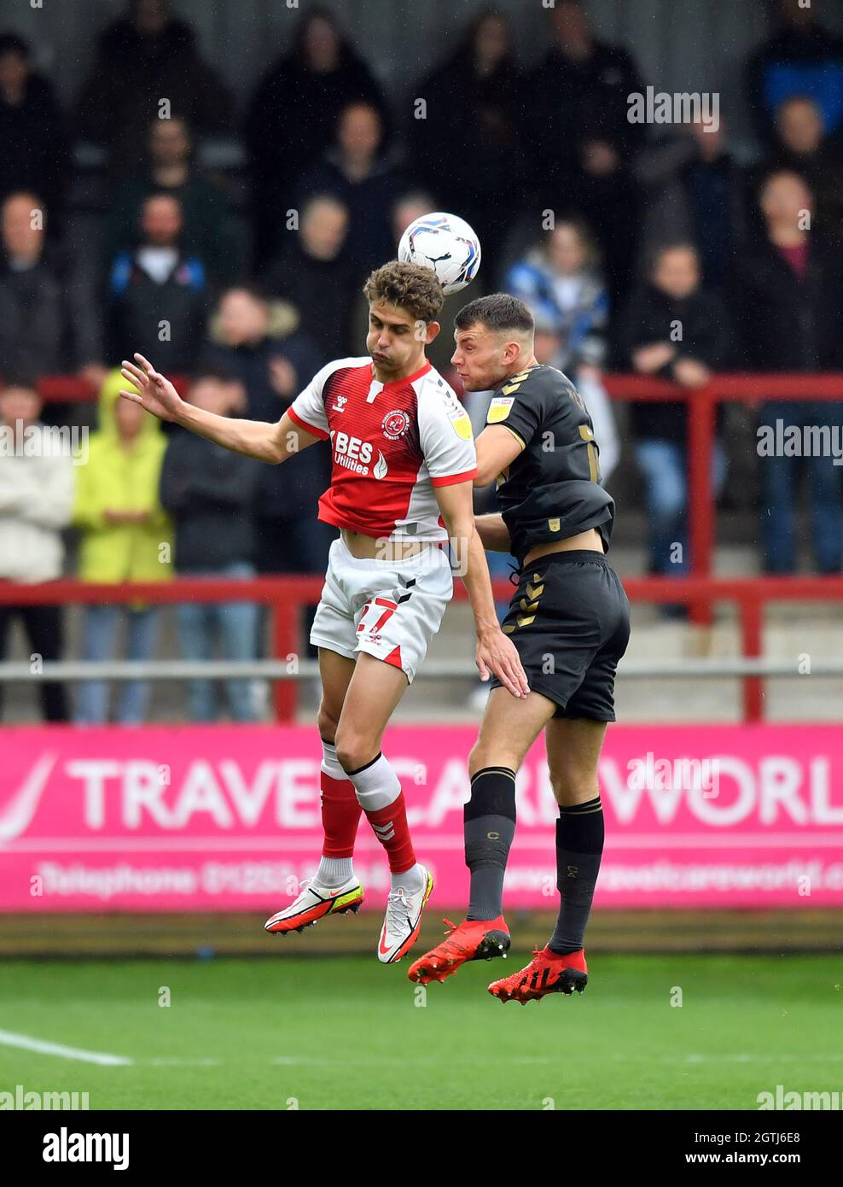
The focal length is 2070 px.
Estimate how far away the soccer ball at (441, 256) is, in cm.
619.1
